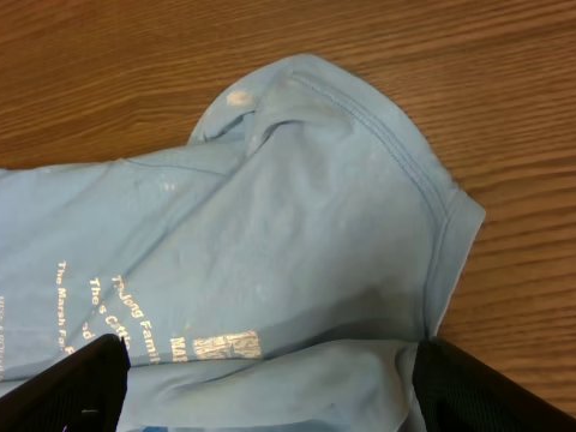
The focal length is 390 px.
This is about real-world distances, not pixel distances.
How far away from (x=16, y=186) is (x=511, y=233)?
1.239ft

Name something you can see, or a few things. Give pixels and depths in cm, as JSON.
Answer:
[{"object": "shirt", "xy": [286, 205], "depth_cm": 27.7}]

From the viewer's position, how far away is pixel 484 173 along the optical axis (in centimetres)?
25.6

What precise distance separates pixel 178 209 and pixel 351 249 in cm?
13.1

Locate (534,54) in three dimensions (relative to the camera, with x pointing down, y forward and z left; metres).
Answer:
(-0.103, 0.252, -0.156)

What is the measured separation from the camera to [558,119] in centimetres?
24.9

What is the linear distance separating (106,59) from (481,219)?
11.90 inches

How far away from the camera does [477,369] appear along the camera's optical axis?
75 millimetres

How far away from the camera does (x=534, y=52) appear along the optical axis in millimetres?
252

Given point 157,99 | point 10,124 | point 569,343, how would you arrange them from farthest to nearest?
point 10,124
point 157,99
point 569,343

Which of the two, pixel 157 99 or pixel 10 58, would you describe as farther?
pixel 10 58

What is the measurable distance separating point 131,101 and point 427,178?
0.228 metres

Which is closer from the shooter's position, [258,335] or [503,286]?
[503,286]

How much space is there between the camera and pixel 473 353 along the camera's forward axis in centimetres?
25.6

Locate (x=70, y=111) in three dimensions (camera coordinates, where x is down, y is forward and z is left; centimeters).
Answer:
(-8.6, 30.8, 17.8)

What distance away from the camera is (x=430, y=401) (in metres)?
0.089

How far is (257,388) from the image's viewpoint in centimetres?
27.3

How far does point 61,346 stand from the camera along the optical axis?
306mm
